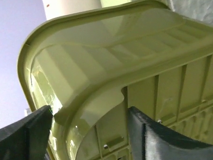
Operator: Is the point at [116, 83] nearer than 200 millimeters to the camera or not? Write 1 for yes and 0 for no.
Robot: 1
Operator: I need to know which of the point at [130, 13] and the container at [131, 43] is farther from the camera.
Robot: Of the point at [130, 13] and the container at [131, 43], the more distant from the viewpoint is the point at [130, 13].
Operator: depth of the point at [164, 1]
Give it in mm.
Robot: The camera sees the point at [164, 1] at a depth of 425 millimeters.
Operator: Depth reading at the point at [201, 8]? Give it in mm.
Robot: Measured from the camera, the point at [201, 8] is 344 millimeters away.
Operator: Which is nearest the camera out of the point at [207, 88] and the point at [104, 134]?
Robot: Comparing the point at [207, 88] and the point at [104, 134], the smaller distance from the camera belongs to the point at [104, 134].
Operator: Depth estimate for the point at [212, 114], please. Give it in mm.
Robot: The depth at the point at [212, 114] is 252 millimeters.
